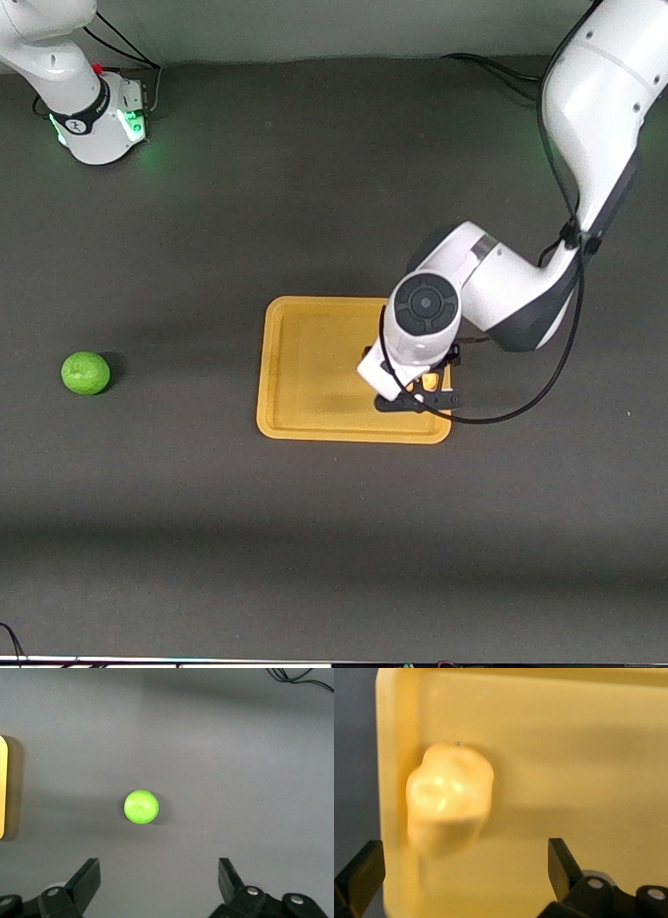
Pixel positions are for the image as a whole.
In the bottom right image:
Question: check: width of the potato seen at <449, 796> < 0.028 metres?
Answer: No

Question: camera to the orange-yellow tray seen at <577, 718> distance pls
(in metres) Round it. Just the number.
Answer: 0.23

